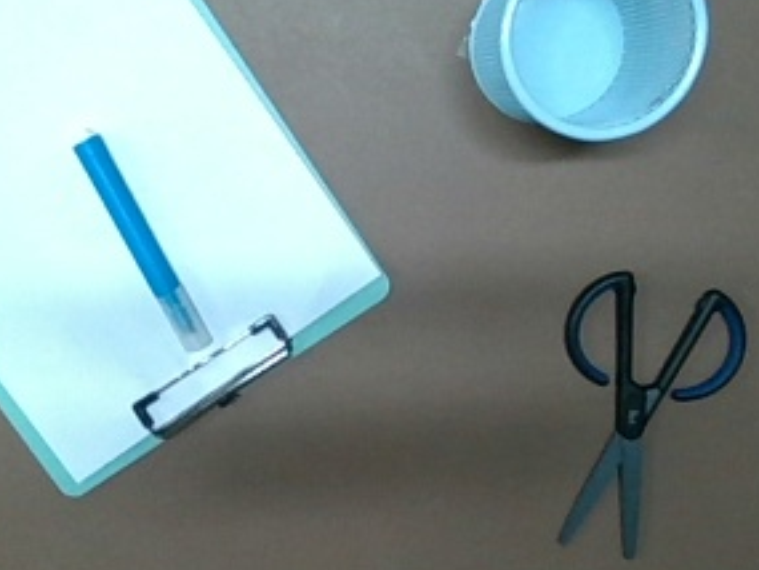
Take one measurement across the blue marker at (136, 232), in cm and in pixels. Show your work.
Real size ≈ 12.8 cm
Edges: (85, 140), (200, 348)
Apparent size = √((200 - 85)² + (348 - 140)²) = 238 px
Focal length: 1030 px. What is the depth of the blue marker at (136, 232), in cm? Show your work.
Depth = focal length × real size / apparent size = 1030 × 12.8 / 238 = 55.4 cm
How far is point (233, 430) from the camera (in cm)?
58.4
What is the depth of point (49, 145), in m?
0.558
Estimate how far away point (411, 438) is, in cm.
58.0
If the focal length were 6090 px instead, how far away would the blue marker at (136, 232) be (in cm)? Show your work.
Depth = focal length × real size / apparent size = 6090 × 12.8 / 238 = 327.5 cm
